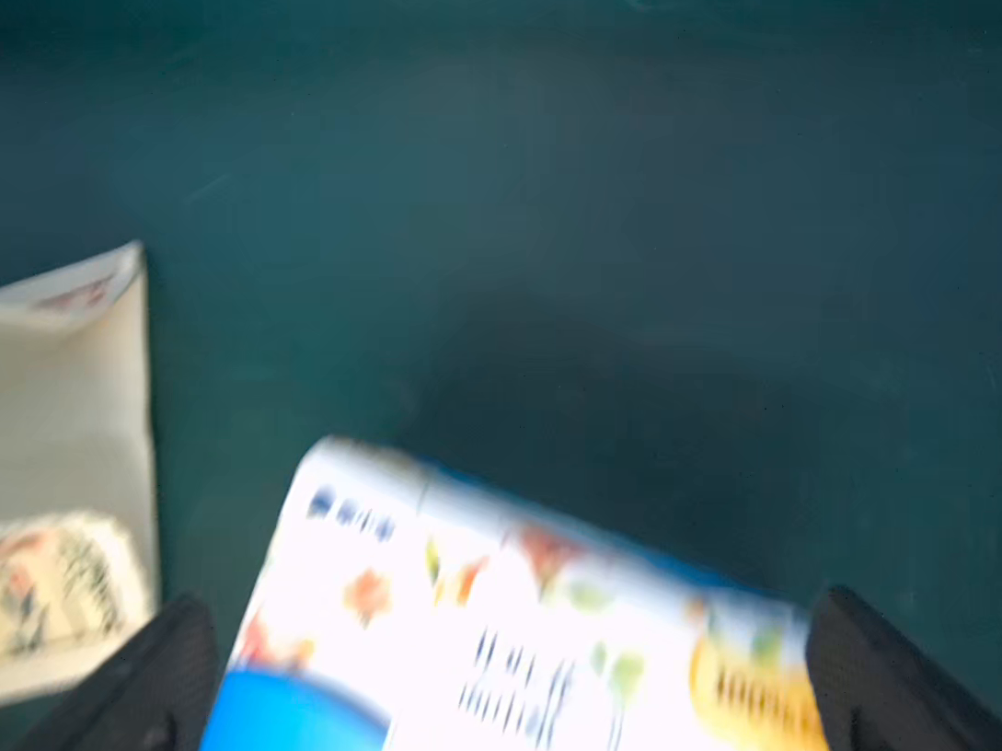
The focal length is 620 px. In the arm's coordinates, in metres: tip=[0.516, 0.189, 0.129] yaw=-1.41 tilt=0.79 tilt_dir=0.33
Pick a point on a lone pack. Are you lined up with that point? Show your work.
Lone pack: at (502, 670)
Where the gripper would land if lowered straight down: (533, 595)
Gap right in the picture ≈ -0.007 m
Gap up in the picture ≈ -0.014 m
Picture right, in the arm's axes = (cos(yaw), sin(yaw)) = (cos(-1.41), sin(-1.41)) = (0.160, -0.987)
Picture up, in the arm's axes = (-sin(yaw), cos(yaw)) = (0.987, 0.160)
Move = gap right × picture right + gap up × picture up = -0.007 × (0.160, -0.987) + (-0.014) × (0.987, 0.160) = (-0.015, 0.005) m
Target = tip + move = (0.516, 0.189) + (-0.015, 0.005) = (0.501, 0.194) m
Length of the move = √((-0.015)² + 0.005²) = 0.016 m
Lined up (within 0.02 m)? 0.016 < 0.02, so yes
